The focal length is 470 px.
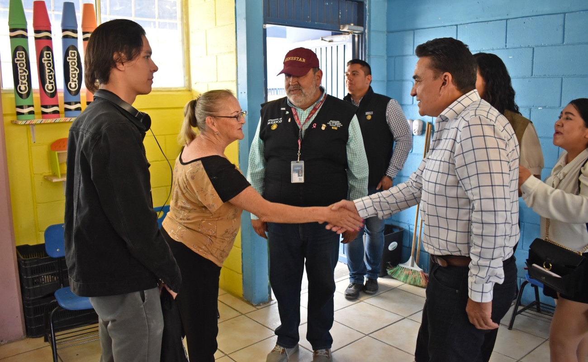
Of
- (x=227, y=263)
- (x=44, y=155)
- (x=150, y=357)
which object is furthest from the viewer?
(x=227, y=263)

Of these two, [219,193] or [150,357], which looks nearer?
[150,357]

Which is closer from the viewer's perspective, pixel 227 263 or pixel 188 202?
pixel 188 202

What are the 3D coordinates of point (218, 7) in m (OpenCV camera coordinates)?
(-0.60, -1.38, 3.77)

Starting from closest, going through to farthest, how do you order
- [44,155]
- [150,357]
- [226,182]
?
[150,357], [226,182], [44,155]

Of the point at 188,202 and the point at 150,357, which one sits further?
the point at 188,202

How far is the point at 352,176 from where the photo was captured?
2980 mm

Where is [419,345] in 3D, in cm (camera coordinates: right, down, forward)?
(56, 74, 213)

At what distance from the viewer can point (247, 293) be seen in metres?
3.89

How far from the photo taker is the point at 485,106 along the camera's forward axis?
1.76 m

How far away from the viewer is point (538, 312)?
143 inches

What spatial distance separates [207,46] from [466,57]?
104 inches

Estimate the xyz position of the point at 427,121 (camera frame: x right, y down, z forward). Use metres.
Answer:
(1.22, -0.54, 4.33)

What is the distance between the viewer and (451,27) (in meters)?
4.10

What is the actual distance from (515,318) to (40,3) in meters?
4.04

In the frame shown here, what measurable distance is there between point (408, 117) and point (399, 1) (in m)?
1.09

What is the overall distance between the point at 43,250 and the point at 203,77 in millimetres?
1861

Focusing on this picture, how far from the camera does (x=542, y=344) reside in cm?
318

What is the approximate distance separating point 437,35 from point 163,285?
341cm

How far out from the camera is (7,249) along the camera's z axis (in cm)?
320

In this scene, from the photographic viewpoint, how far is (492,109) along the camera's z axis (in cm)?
176

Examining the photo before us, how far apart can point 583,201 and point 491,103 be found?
28.4 inches

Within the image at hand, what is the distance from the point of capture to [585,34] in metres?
3.30
